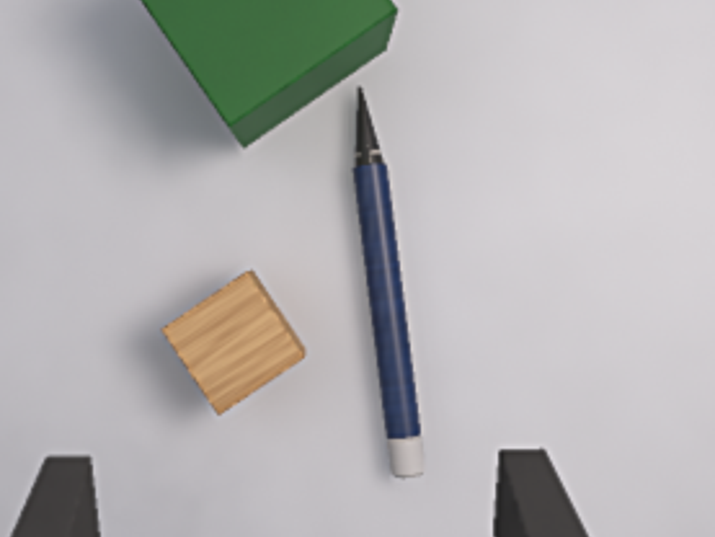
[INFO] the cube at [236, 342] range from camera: 28 cm.
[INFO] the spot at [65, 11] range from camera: 31 cm.
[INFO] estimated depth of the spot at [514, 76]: 31 cm.
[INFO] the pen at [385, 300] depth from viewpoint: 30 cm.
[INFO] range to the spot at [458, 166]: 31 cm.
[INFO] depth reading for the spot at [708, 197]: 31 cm.
